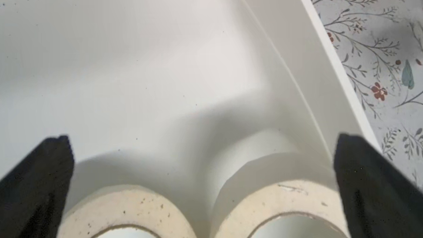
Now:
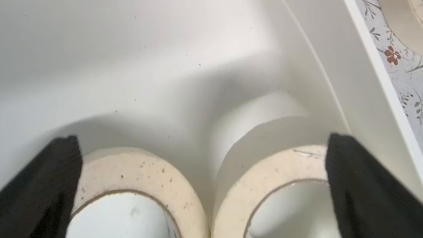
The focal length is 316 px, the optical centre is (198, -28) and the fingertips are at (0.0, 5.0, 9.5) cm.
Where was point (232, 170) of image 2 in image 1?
[224, 205]
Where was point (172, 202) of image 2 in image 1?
[170, 237]
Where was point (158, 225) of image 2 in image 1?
out of view
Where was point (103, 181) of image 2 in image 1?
[107, 217]
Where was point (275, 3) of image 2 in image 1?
[264, 45]
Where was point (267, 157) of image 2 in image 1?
[255, 191]
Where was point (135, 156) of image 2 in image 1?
[136, 192]
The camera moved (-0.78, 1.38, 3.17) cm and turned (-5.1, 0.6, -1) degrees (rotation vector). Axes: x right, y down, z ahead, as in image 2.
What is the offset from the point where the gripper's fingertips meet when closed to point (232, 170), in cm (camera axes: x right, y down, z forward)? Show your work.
Same point in image 1: (224, 205)
Lens distortion: small
Without the rotation = (224, 205) rotated by (5.1, -0.6, 1) degrees = (216, 164)
Disparity in x = 216 − 232 = -16 px
Pixels from centre = 216 − 198 = 18 px
Depth = (focal length × move right − pixels from centre × move ahead) ÷ disparity = (316 × (-0.78) − 18 × 3.17) ÷ (-16) = (-246.48 − 57.06) ÷ (-16) = -303.54 ÷ (-16) = 19.0 cm
Right of the camera ≈ 2.0 cm
Down from the camera ≈ 11.2 cm
From the fingertips = (right, down, depth) − fingertips = (2.0, 11.2, 19.0) − (0.0, 5.0, 9.5) = (2.0, 6.2, 9.5) cm
If I closed now, would that point be between the fingertips? no
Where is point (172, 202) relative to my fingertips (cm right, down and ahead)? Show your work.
Same point in image 1: (170, 237)
Lens distortion: small, but non-square pixels can throw off triangulation
Depth ≈ 19.4 cm
Right of the camera ≈ -1.6 cm
Down from the camera ≈ 13.2 cm
From the fingertips = (right, down, depth) − fingertips = (-1.6, 13.2, 19.4) − (0.0, 5.0, 9.5) = (-1.6, 8.2, 9.9) cm
If I closed now, would that point be between the fingertips? no
